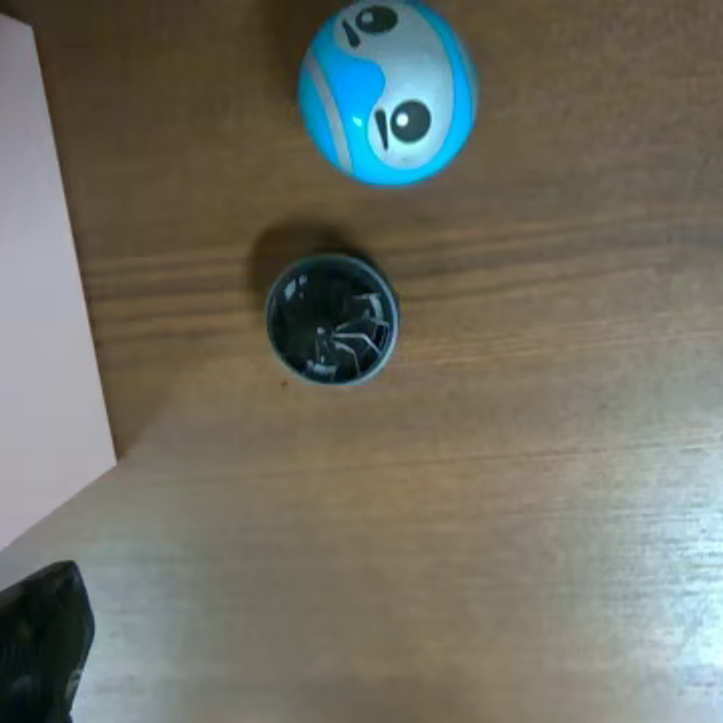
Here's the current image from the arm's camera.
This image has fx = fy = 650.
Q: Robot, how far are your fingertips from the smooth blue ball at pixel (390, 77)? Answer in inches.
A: approximately 6.1 inches
